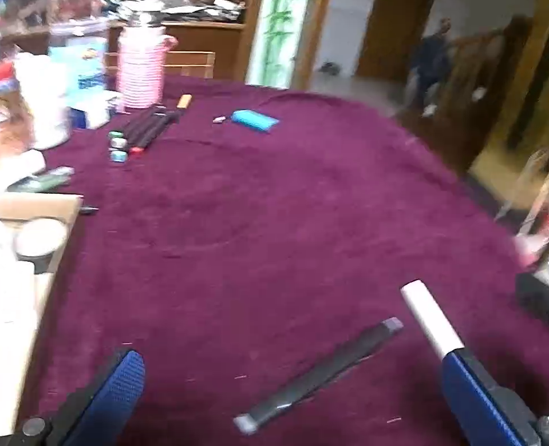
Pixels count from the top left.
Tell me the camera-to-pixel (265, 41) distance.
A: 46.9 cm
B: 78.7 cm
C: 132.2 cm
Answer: C: 132.2 cm
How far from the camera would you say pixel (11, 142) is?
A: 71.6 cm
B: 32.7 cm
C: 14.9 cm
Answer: B: 32.7 cm
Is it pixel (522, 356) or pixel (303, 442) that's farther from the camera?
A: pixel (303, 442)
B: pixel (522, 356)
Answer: B: pixel (522, 356)
